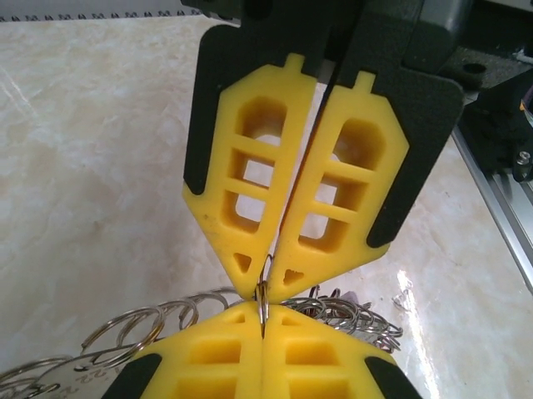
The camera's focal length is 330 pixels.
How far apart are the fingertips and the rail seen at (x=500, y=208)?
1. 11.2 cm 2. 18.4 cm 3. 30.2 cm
3
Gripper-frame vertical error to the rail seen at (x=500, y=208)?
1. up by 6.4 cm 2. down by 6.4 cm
2
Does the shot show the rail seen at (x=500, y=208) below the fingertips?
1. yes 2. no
2
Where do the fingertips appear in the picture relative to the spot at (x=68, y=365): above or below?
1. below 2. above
2
